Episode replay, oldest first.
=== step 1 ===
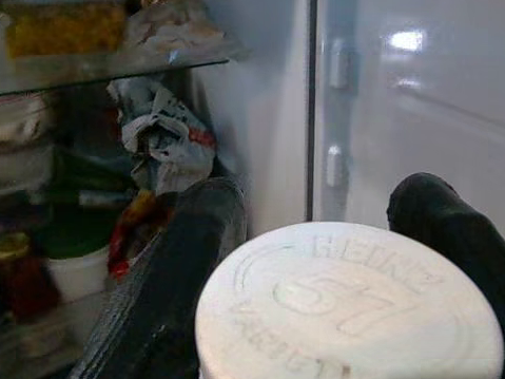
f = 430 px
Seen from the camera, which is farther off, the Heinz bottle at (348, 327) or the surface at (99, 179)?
surface at (99, 179)
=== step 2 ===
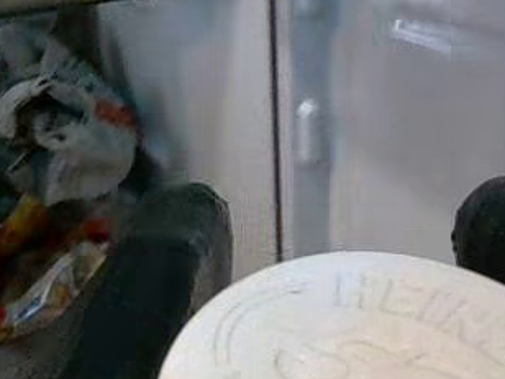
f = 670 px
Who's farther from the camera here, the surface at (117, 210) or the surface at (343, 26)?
surface at (117, 210)
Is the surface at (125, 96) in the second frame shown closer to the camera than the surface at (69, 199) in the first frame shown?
no
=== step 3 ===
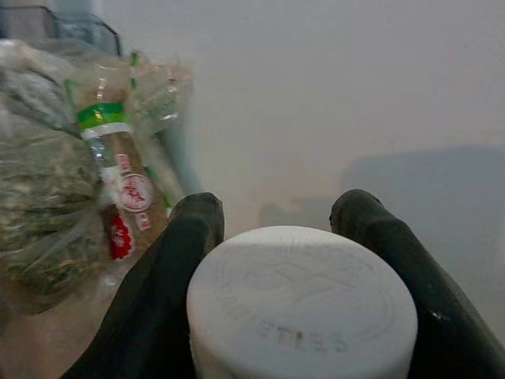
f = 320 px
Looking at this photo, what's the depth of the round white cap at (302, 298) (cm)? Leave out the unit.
5.7
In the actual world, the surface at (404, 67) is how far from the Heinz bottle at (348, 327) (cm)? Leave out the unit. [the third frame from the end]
23.1
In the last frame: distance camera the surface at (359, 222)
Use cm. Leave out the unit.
8.0
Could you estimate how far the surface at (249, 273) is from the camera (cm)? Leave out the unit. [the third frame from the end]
6.2
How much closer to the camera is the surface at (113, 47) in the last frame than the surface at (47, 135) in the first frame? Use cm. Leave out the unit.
42.1
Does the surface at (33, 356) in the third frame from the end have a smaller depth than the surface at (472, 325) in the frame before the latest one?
no
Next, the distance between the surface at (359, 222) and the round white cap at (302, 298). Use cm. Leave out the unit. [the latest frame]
3.1
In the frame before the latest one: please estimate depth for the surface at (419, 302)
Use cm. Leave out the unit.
6.4
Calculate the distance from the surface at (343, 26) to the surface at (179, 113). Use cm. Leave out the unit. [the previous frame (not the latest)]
22.8
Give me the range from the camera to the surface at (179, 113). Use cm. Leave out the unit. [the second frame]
52.0
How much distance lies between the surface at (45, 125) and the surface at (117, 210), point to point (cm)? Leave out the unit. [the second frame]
9.1
